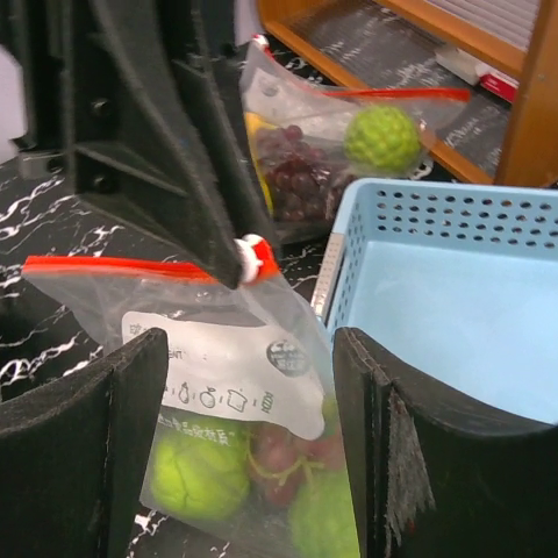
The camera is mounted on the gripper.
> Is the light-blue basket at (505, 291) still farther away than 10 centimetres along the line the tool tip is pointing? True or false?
true
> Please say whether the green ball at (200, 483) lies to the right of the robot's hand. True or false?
false
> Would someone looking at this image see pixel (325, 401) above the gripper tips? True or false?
false
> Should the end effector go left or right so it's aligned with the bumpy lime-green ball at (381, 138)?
right
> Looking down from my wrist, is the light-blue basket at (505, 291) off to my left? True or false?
false
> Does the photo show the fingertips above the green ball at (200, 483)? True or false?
true
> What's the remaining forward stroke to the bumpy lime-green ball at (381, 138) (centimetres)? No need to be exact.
approx. 32 centimetres
